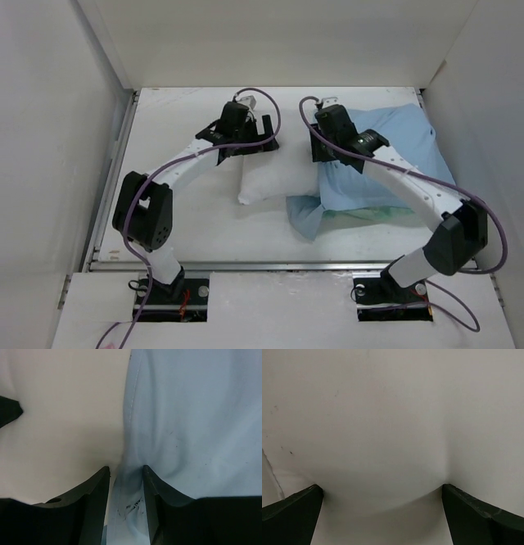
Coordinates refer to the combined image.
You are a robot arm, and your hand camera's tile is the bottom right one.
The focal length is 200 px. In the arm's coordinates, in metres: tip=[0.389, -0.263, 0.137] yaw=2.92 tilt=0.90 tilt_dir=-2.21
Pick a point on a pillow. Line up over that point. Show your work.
Pillow: pixel (387, 417)
Where the gripper would land: (380, 488)
Gap right in the image ~ -0.003 m
Gap up in the image ~ 0.049 m
Image right, in the arm's axes = (cos(yaw), sin(yaw)) = (cos(2.92), sin(2.92)) = (-0.976, 0.220)
Image up, in the arm's axes = (-sin(yaw), cos(yaw)) = (-0.220, -0.976)
Move = gap right * image right + gap up * image up = -0.003 * (-0.976, 0.220) + 0.049 * (-0.220, -0.976) = (-0.008, -0.048) m
Target = tip + move = (0.389, -0.263) + (-0.008, -0.048) = (0.381, -0.311) m
Length of the move = sqrt((-0.008)**2 + (-0.048)**2) = 0.049 m
Lined up before moving (within 0.02 m)? 0.049 >= 0.02, so no
